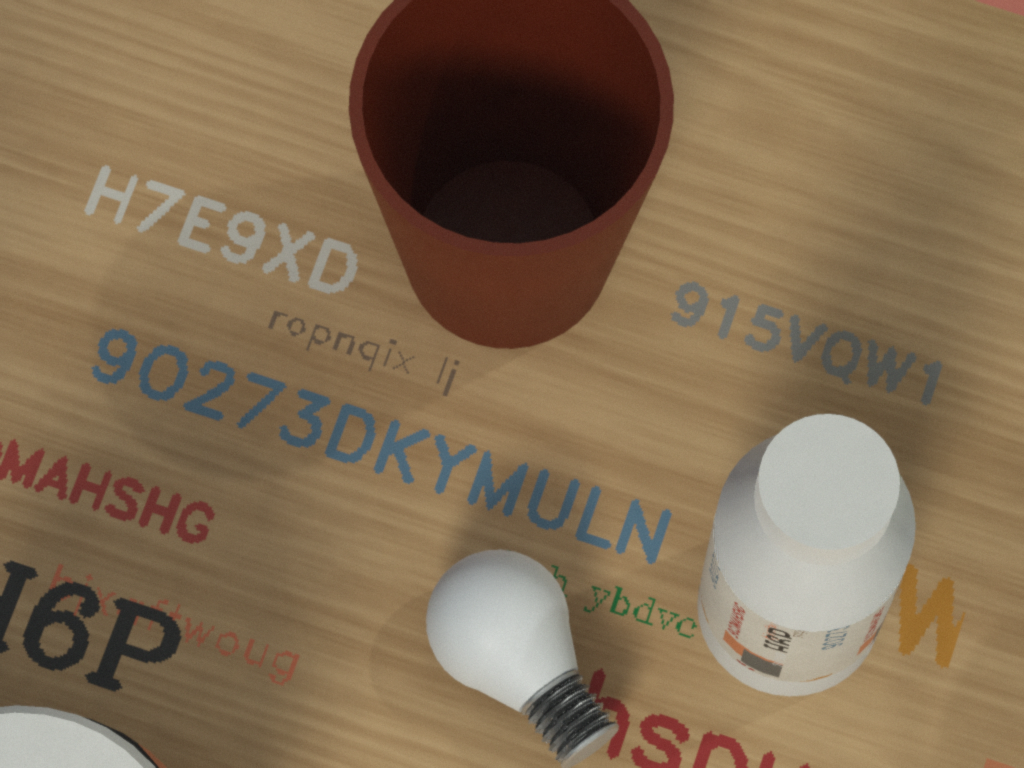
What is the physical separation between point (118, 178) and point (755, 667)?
201 mm

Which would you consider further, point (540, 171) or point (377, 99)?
point (540, 171)

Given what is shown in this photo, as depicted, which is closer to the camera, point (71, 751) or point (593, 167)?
point (71, 751)

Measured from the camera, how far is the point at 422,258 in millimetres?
861

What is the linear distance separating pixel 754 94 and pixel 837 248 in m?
0.04

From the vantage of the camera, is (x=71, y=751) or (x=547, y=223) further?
(x=547, y=223)

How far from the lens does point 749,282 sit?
93.2 centimetres

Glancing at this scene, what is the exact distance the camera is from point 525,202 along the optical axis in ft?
3.06

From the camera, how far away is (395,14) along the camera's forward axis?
2.779 ft

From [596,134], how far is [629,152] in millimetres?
22

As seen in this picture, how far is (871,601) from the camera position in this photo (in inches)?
32.68

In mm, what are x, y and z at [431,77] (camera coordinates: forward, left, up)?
(884, 19, 71)

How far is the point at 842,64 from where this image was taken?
0.95m

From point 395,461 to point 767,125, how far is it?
0.13 metres

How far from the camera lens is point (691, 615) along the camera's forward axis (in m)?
0.91

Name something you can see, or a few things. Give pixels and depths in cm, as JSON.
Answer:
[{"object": "bottle", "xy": [805, 556], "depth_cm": 80.9}]

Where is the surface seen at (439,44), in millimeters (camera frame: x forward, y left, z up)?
(874, 17, 78)

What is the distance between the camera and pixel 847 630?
845 millimetres
